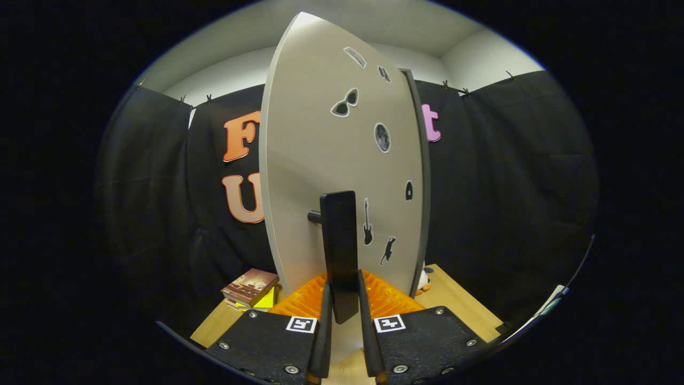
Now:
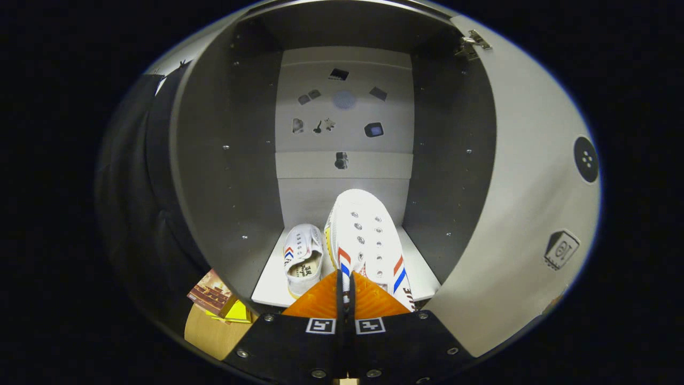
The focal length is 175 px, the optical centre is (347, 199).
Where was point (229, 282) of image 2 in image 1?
[282, 249]
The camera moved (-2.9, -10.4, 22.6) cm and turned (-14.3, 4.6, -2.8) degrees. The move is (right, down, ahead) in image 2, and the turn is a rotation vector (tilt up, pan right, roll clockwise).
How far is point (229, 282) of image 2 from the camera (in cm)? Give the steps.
Match in image 1: (282, 249)
Lens distortion: too large to triangulate
Depth ≈ 18.1 cm
